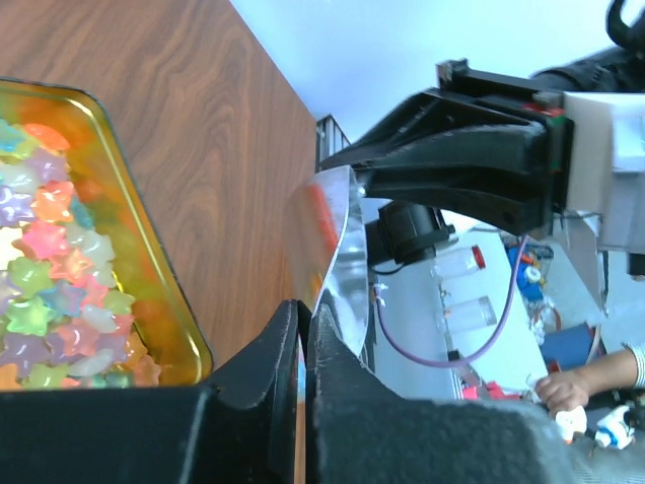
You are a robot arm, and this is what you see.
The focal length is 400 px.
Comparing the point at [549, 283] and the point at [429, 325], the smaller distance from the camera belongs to the point at [429, 325].
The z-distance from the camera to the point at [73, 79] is 0.273 m.
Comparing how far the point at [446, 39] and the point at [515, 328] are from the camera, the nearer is the point at [446, 39].
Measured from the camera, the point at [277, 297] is 0.399 m away.
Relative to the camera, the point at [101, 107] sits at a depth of 0.215 m.
